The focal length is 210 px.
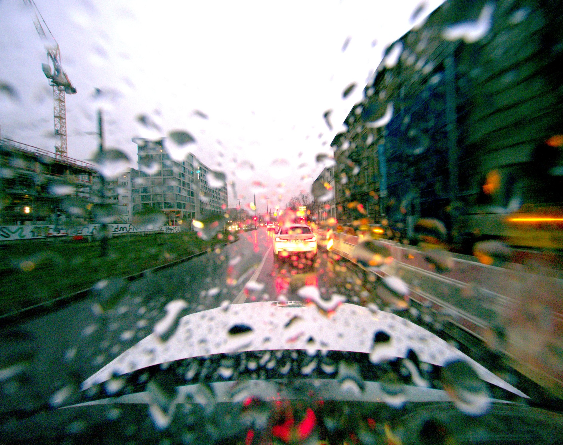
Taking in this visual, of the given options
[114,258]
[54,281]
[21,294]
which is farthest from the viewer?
[114,258]

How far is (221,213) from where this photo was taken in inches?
1468

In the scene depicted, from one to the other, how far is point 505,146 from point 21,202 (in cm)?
6758

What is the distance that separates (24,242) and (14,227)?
2.70 m

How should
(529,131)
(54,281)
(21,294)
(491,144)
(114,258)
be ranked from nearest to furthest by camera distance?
(529,131), (491,144), (21,294), (54,281), (114,258)

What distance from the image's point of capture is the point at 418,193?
10978 mm

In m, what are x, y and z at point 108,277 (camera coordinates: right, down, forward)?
(-5.02, 1.57, 5.98)

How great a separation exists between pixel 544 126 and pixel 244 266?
7313 millimetres

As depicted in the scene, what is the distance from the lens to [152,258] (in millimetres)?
9744

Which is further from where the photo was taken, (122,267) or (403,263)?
(122,267)

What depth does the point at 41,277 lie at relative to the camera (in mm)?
6795

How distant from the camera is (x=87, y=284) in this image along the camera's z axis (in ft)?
17.7

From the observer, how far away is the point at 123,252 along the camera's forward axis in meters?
14.5

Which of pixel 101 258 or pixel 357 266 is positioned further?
pixel 101 258

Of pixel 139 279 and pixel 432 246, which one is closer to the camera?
pixel 432 246

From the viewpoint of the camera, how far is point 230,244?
49.8 ft

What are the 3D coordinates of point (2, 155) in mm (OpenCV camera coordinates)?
(-10467, -2416, 7790)

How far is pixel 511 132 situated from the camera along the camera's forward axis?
294 centimetres

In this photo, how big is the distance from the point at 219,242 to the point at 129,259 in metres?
6.73

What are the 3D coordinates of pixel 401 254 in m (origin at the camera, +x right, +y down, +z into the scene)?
(2.30, 0.65, 4.18)

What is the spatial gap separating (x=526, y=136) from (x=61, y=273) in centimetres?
1208

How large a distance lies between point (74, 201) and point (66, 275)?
177 feet

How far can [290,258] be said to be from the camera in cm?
785
